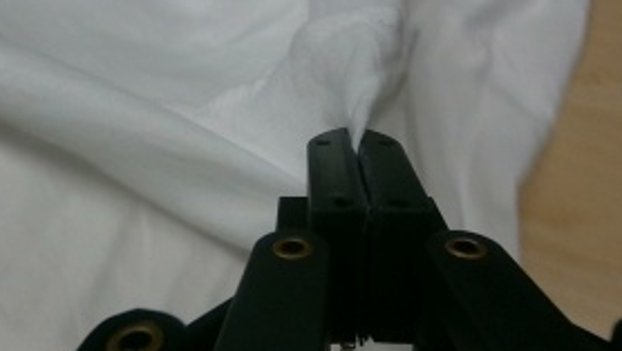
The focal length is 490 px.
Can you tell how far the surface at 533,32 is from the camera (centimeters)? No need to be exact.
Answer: 29 cm
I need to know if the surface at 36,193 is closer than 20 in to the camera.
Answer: yes
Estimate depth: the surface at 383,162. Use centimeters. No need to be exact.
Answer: 10 cm
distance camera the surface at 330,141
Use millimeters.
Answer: 111 mm
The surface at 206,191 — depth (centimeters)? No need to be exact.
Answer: 18 cm
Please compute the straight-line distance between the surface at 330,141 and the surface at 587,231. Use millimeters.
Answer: 147 mm
